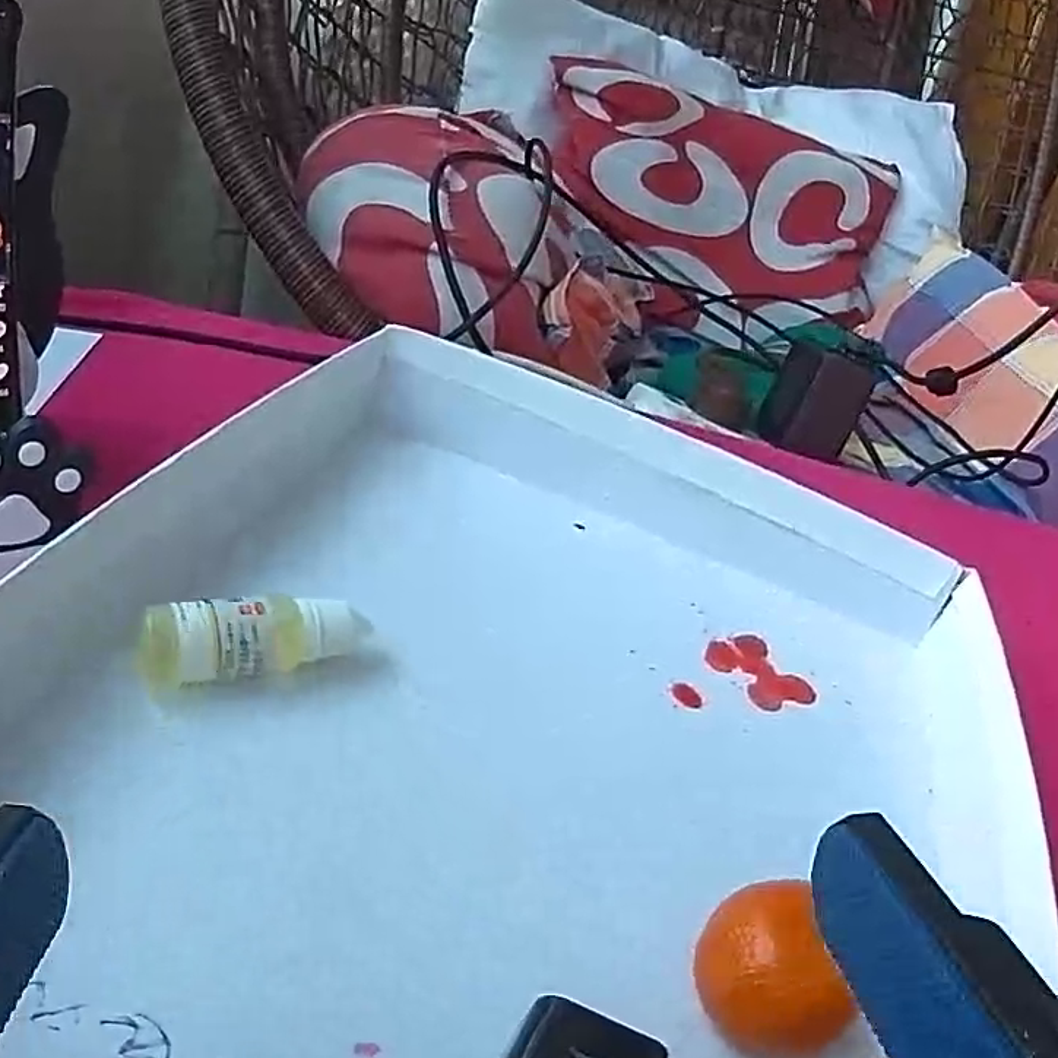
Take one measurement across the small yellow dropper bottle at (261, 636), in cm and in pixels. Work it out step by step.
True span ≈ 6.0 cm
Edge pixels: (138, 654), (366, 621)
Span in the image = √((366 - 138)² + (654 - 621)²) = 230 px
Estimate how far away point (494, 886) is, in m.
0.20
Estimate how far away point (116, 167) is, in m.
0.75
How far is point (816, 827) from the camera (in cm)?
23.4
